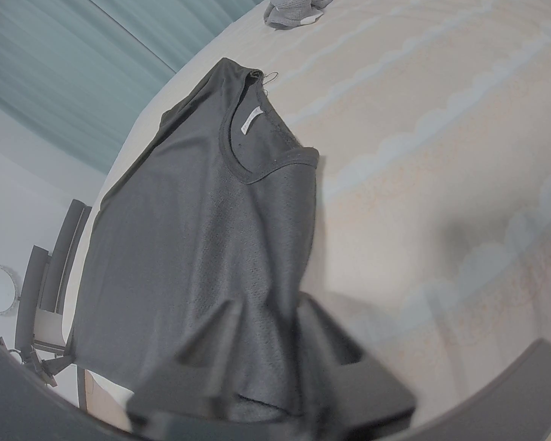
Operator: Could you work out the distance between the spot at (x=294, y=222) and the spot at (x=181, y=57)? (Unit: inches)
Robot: 64.7 inches.
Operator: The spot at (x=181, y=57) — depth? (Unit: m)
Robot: 1.030 meters.
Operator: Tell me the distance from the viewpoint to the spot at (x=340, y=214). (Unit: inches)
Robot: 4.1 inches.
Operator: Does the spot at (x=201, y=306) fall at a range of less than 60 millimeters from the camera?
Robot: No.
